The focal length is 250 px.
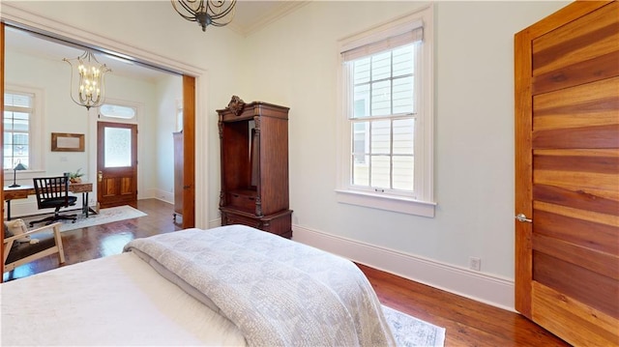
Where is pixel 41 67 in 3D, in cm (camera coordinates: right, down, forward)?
(-539, -214, 499)

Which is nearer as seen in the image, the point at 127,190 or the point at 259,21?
the point at 259,21

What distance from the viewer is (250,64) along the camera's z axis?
3.89 m

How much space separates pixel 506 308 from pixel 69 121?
25.6 feet

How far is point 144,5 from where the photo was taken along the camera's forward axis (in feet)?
9.19

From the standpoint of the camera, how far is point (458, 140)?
215 cm

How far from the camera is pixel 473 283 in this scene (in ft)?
6.93

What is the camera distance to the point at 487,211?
6.72 feet

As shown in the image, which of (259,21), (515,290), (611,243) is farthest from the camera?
(259,21)

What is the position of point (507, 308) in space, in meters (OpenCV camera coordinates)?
(1.55, 1.06, 1.95)

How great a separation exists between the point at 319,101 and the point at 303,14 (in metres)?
1.19

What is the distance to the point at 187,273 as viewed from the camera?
113cm

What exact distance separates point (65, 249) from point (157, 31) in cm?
301

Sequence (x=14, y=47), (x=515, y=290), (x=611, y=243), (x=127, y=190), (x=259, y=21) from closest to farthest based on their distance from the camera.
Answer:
(x=611, y=243) → (x=515, y=290) → (x=259, y=21) → (x=14, y=47) → (x=127, y=190)

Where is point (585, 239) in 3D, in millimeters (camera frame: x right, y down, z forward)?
(1651, 393, 1485)

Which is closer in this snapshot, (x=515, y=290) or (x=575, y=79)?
(x=575, y=79)

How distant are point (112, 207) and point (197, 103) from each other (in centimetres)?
435

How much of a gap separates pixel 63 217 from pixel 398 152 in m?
5.97

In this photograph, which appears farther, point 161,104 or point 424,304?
point 161,104

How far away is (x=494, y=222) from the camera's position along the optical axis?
202cm

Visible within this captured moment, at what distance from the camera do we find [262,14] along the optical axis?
11.3 ft

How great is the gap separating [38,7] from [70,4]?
0.25 meters

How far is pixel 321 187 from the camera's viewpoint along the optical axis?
3.12 metres
